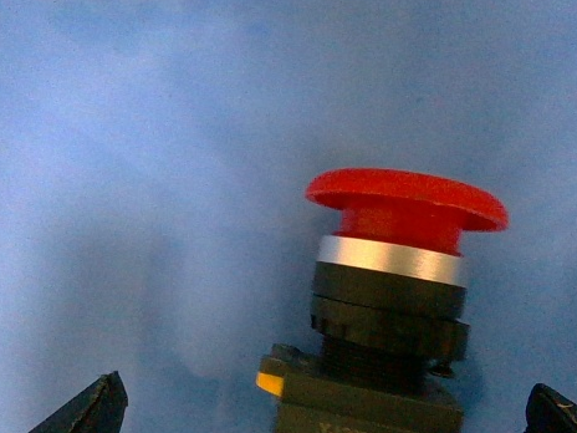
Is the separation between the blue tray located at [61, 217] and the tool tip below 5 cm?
no
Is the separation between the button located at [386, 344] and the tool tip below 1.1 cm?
no
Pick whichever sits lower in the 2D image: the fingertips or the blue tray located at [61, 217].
the fingertips
